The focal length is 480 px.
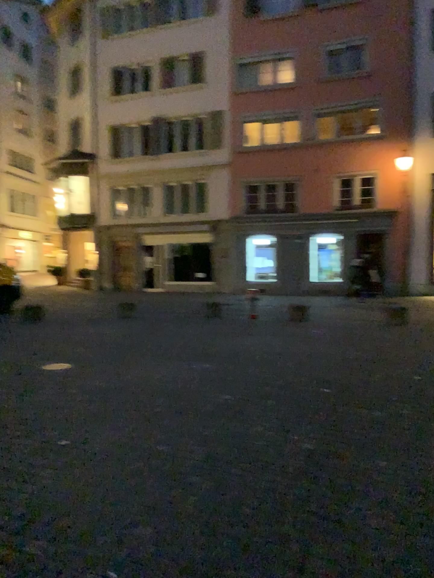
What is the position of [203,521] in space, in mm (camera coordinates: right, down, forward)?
(-63, 1194, 2391)

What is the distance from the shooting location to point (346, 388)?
4570 millimetres

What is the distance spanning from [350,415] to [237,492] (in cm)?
153

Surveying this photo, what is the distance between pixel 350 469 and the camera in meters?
2.92

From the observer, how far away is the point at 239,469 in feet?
9.70

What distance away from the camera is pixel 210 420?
3840 millimetres

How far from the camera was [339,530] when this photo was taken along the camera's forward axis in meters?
2.29

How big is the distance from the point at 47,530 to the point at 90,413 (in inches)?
67.9

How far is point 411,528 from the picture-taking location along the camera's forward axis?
2270 millimetres

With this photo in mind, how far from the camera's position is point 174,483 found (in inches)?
110

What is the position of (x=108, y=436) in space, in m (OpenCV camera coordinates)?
(-0.79, 1.13, 3.53)

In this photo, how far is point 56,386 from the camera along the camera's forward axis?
4.84 m

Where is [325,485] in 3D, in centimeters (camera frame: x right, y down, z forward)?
(63, 116, 274)

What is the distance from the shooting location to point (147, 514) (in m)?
2.46
